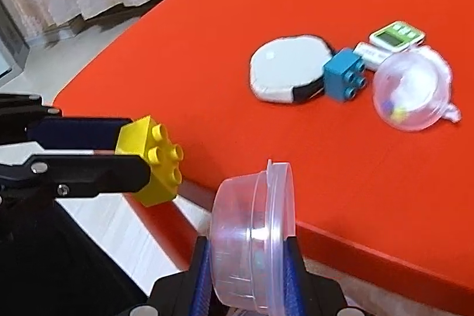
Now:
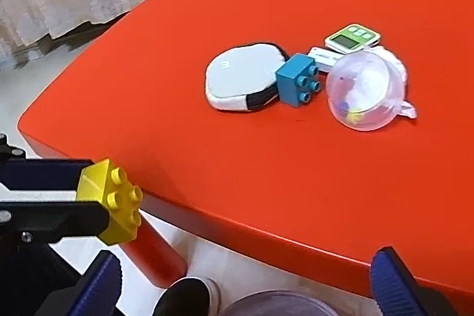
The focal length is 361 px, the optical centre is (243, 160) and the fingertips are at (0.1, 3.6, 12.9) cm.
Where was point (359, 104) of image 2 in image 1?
[404, 103]
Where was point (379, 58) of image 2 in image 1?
[425, 59]
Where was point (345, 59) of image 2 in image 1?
[392, 58]
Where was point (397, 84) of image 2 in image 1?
[442, 86]
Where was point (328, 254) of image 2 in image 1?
[370, 252]
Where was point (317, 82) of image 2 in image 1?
[363, 78]
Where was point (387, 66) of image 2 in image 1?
[433, 67]
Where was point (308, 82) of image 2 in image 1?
[354, 78]
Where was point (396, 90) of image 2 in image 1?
[442, 92]
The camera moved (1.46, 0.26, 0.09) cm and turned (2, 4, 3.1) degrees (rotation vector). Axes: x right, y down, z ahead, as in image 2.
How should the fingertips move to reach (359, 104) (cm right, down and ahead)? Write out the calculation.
Match in image 1: (404, 103)
Lens distortion: too large to triangulate
Depth ≈ 25.6 cm
Right of the camera ≈ 8.6 cm
Down from the camera ≈ -4.1 cm
From the fingertips = (right, down, depth) − fingertips = (8.6, -4.1, 25.6) − (0.1, 3.6, 12.9) = (8.5, -7.7, 12.7) cm
If I closed now, would that point be between the fingertips? no
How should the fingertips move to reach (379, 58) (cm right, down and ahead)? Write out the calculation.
Match in image 1: (425, 59)
Lens distortion: too large to triangulate
Depth ≈ 24.9 cm
Right of the camera ≈ 10.2 cm
Down from the camera ≈ -7.6 cm
From the fingertips = (right, down, depth) − fingertips = (10.2, -7.6, 24.9) − (0.1, 3.6, 12.9) = (10.1, -11.2, 12.0) cm
If I closed now, would that point be between the fingertips? no
